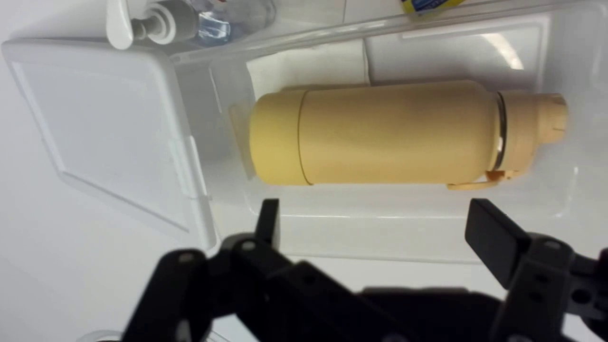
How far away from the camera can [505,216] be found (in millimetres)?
133

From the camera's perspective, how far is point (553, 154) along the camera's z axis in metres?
0.333

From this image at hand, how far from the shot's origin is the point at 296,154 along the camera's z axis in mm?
312

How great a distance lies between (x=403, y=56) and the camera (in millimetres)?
328

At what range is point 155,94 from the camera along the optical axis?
0.911 feet

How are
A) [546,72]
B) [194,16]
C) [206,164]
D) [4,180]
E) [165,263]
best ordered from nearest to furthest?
[165,263] < [194,16] < [546,72] < [206,164] < [4,180]

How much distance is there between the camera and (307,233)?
0.453m

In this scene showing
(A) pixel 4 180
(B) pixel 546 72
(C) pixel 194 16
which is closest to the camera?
(C) pixel 194 16

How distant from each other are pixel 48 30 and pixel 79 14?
0.182ft

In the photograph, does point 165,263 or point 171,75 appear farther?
point 171,75

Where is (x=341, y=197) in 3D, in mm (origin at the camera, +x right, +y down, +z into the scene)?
(42, 30, 414)

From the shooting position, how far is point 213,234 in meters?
0.340

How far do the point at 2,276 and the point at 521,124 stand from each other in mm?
967

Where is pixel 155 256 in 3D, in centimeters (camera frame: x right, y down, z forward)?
(-24.5, 13.7, 56.7)

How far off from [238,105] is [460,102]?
23.3 centimetres

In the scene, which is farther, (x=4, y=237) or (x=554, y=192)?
(x=4, y=237)

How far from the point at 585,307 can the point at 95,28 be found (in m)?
0.482

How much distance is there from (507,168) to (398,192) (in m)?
0.118

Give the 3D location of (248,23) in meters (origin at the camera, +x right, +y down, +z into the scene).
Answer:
(-0.052, -0.134, 0.314)

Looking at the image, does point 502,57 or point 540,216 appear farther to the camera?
point 540,216

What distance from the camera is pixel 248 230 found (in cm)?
48.4

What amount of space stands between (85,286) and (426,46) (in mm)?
718

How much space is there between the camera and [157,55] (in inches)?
10.40
